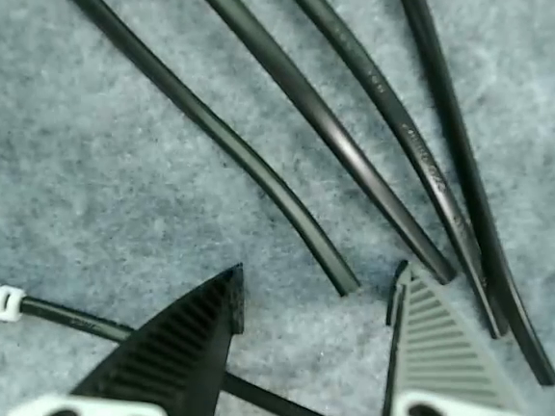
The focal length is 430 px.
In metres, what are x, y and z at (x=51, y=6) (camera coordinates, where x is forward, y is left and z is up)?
(0.119, 0.062, 0.055)

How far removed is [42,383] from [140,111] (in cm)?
9.8

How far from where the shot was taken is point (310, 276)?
0.135m

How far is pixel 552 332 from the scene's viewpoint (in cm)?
13.7

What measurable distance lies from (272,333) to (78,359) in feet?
0.213

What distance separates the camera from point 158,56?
0.398 ft

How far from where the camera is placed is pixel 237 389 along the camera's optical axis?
14.3 cm

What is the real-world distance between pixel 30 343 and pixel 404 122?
135mm

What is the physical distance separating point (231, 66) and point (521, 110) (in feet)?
0.266

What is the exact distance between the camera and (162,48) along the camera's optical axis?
121 mm

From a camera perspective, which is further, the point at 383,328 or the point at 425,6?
the point at 383,328

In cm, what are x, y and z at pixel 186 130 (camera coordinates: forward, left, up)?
(12.6, 2.6, 2.2)

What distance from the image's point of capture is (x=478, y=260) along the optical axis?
128 mm

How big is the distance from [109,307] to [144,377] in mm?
61

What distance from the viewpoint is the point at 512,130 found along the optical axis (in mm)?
124

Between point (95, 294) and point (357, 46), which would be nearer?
point (357, 46)

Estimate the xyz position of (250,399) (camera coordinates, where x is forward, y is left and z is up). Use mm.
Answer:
(143, 9, -63)

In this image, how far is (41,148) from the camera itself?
0.419ft

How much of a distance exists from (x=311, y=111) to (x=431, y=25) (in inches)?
1.59

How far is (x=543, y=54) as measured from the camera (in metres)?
0.120

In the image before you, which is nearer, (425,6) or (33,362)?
(425,6)
